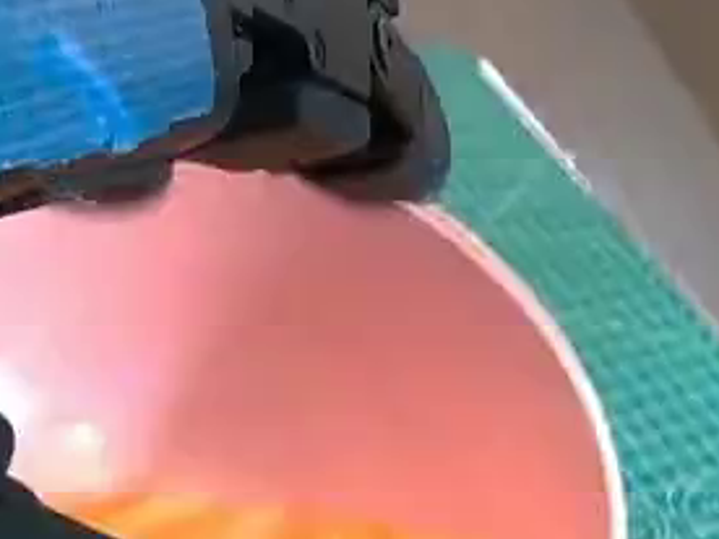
In this image, the depth of the spot at (655, 318) is roughly 43.2 centimeters.
The photo places the spot at (590, 321) at a depth of 41.9 centimeters.
When the spot at (485, 199) and the spot at (670, 454) are compared by camera distance, the farther is the spot at (485, 199).
Measured from the camera, the spot at (691, 399) is 40.1 centimeters away.
distance from the spot at (691, 399) to the spot at (590, 321) is roughly 4.9 centimeters
The distance separating the spot at (670, 454) and the spot at (485, 199) is roughly 14.0 centimeters.
